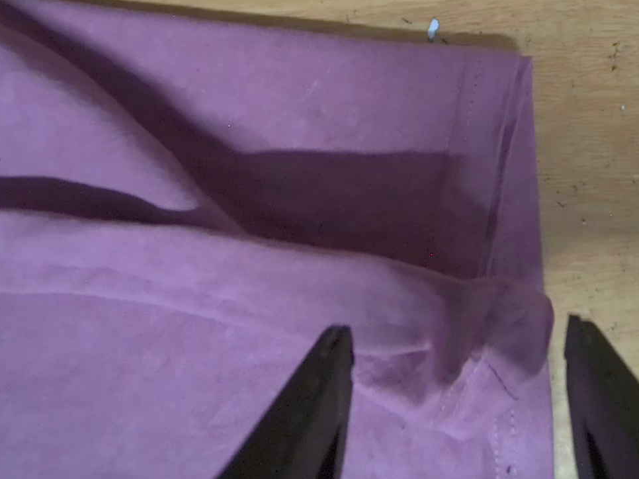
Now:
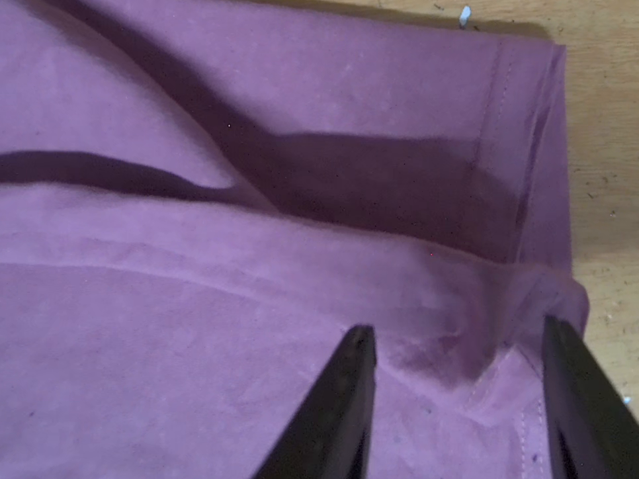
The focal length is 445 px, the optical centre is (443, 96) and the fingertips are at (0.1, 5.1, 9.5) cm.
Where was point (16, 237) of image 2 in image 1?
out of view
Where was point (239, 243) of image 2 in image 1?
[203, 265]
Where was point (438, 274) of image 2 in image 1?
[403, 291]
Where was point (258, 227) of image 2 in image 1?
[221, 249]
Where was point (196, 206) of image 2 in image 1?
[159, 229]
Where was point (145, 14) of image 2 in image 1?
[108, 36]
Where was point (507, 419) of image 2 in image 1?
[480, 431]
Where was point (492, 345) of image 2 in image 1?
[459, 360]
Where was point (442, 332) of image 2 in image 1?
[410, 348]
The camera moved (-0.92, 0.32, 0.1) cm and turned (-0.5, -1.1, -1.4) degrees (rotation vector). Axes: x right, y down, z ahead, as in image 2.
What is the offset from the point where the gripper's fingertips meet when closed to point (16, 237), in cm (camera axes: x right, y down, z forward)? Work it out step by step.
Same point in image 1: out of view, so can't triangulate
Depth by eye ≈ 14.8 cm
Right of the camera ≈ -14.3 cm
Down from the camera ≈ 4.4 cm
From the fingertips = (right, down, depth) - fingertips = (-14.3, 4.4, 14.8) - (0.1, 5.1, 9.5) = (-14.4, -0.7, 5.3) cm
Is that point where the fingertips would close? no
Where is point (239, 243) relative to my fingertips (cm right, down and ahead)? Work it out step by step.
Same point in image 1: (203, 265)
Lens distortion: small
Corrected for the turn = (203, 265) rotated by (0.5, 1.1, 1.4) degrees = (211, 253)
Disparity in x = 211 - 239 = -28 px
Pixels from centre = 211 - 443 = -232 px
Depth = (focal length * move right - pixels from centre * move ahead) / disparity = (445 * (-0.92) - (-232) * 0.1) / (-28) = (-409.4 - (-23.2)) / (-28) = -386.2 / (-28) = 13.8 cm
Right of the camera ≈ -6.4 cm
Down from the camera ≈ 4.2 cm
From the fingertips = (right, down, depth) - fingertips = (-6.4, 4.2, 13.8) - (0.1, 5.1, 9.5) = (-6.5, -0.9, 4.3) cm
Is that point where the fingertips would close? no
